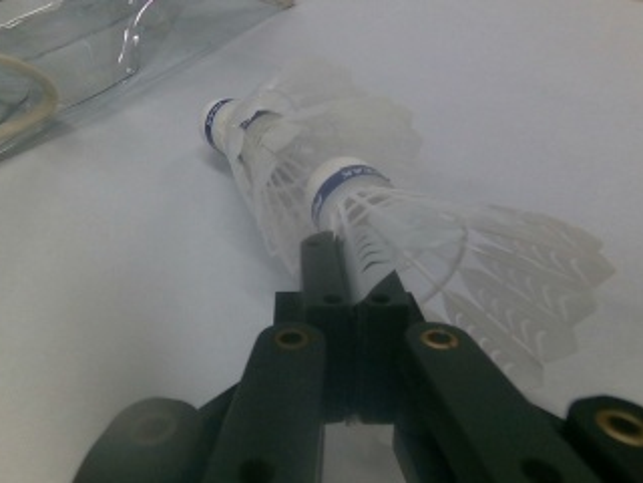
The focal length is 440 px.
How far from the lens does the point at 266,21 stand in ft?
0.998

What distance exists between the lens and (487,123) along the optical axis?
207mm

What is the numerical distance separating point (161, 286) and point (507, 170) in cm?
14.8

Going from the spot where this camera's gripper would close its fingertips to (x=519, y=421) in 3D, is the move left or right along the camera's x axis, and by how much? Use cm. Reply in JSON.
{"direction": "right", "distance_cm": 2.1}

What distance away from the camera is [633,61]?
22.6 centimetres

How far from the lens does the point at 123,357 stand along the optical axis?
146 millimetres

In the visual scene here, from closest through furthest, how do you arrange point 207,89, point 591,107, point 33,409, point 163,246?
point 33,409 → point 163,246 → point 591,107 → point 207,89

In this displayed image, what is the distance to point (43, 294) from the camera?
167 mm

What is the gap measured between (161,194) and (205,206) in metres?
0.025

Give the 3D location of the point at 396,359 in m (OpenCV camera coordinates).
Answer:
(0.013, 0.021, 0.077)

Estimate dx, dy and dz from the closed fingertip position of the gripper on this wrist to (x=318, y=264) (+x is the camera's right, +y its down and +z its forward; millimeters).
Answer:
(-4, -4, -20)

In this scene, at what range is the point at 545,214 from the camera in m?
0.168

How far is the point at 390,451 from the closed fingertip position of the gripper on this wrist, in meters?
0.051

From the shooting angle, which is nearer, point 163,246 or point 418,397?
point 418,397

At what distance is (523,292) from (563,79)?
0.154 m

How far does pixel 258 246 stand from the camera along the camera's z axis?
0.173 m

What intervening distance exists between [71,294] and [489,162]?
18.0 cm

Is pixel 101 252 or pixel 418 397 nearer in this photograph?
pixel 418 397

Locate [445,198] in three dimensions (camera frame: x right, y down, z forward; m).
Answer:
(0.050, -0.017, 0.179)

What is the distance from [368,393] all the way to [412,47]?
0.234 metres

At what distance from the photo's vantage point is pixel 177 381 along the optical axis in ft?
0.457

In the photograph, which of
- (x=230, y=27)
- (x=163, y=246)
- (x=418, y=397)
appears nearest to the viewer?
(x=418, y=397)

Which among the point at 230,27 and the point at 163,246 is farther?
the point at 230,27

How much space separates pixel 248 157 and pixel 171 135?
8.9 centimetres

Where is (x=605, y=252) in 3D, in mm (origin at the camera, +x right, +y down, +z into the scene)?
(98, 4, 155)

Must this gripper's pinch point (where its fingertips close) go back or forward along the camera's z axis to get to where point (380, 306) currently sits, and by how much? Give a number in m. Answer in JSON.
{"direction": "back", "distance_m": 0.033}

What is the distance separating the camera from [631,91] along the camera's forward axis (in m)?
0.211
